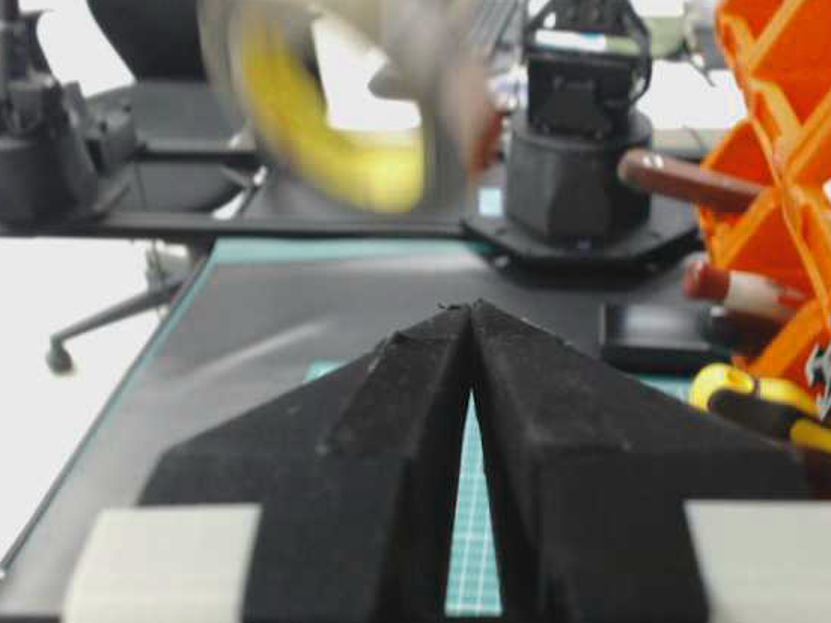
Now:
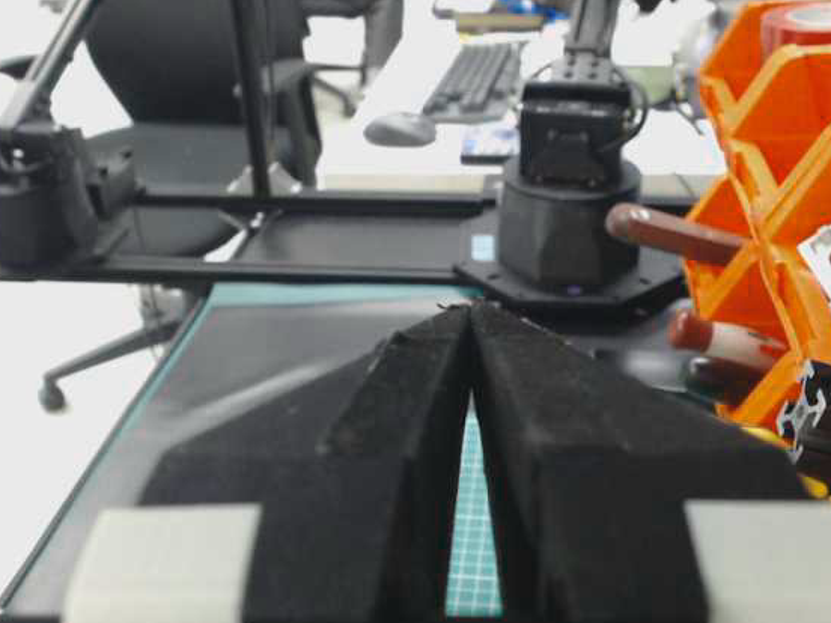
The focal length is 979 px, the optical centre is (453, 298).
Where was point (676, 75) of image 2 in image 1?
[688, 26]
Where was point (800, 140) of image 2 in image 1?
[823, 79]
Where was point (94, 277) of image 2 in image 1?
[94, 234]
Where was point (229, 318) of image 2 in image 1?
[233, 275]
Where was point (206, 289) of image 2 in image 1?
[209, 246]
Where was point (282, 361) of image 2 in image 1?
[286, 318]
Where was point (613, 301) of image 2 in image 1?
[624, 256]
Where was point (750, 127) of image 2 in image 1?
[771, 65]
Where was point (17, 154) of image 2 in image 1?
[12, 108]
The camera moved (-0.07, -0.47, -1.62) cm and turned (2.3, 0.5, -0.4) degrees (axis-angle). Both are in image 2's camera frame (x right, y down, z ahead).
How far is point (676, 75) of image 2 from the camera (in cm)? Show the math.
Match in image 1: (688, 26)
Lens distortion: small
Corrected for the turn = (688, 26) rotated by (-2.3, -0.5, 0.4) degrees = (678, 70)
Shift in y = 70 − 75 = -5 px, too small to triangulate
Estimated depth ≈ 141.5 cm
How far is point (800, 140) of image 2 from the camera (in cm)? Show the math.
Match in image 1: (823, 79)
Lens distortion: small
Corrected for the turn = (823, 79) rotated by (-2.3, -0.5, 0.4) degrees = (812, 123)
Shift in y = 123 − 140 = -17 px
Pixels from centre = 123 − 298 = -175 px
Depth = (focal length × move down − pixels from centre × move ahead) ÷ shift = (979 × (-0.47) − (-175) × (-1.62)) ÷ (-17) = (-460.13 − 283.5) ÷ (-17) = -743.63 ÷ (-17) = 43.7 cm
